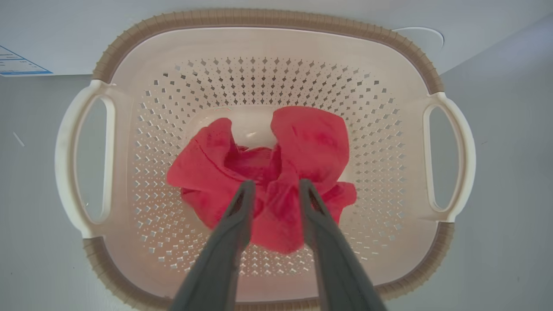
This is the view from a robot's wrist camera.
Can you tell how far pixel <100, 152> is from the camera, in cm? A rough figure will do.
about 22 cm
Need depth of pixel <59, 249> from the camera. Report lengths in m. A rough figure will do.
about 0.25 m
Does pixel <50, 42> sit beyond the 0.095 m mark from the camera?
yes
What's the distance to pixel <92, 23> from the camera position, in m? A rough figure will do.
about 0.16 m
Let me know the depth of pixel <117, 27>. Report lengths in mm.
about 176 mm
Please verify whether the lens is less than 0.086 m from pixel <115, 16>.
no
